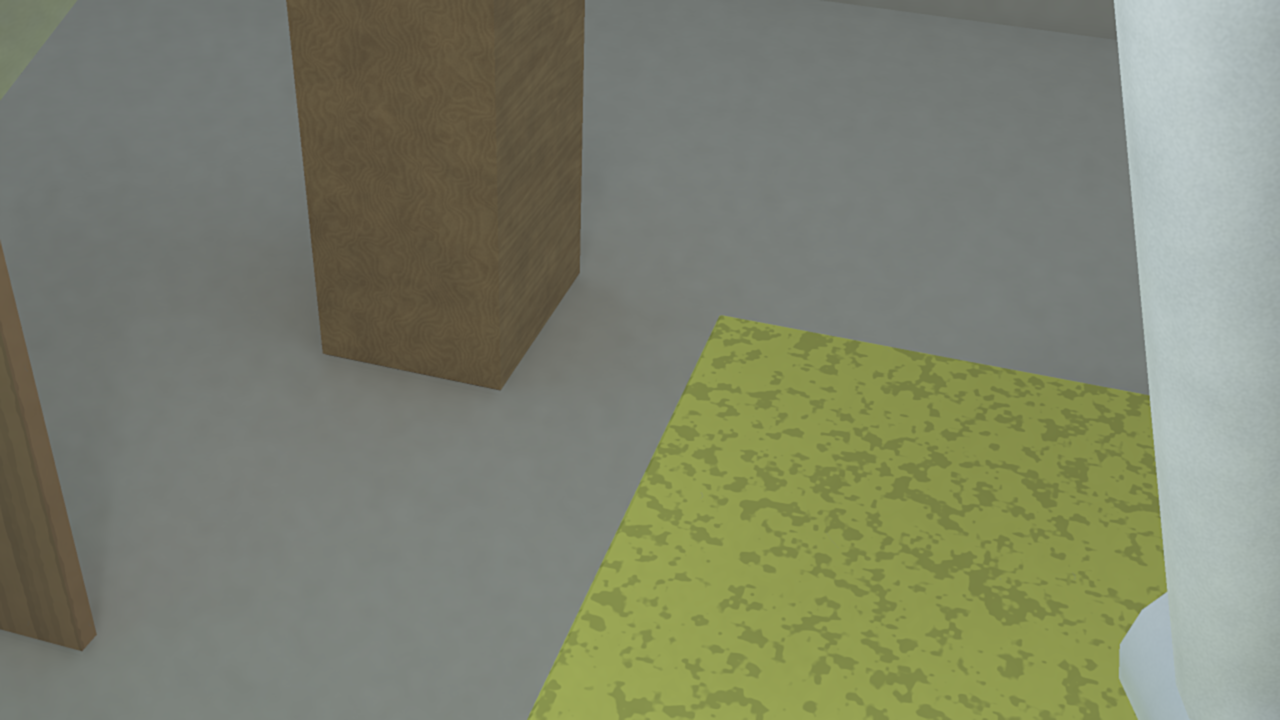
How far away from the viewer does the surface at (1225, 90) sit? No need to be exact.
222 mm.
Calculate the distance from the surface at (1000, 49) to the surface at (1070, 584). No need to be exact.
3224 mm.
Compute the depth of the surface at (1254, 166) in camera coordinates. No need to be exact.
228 mm.
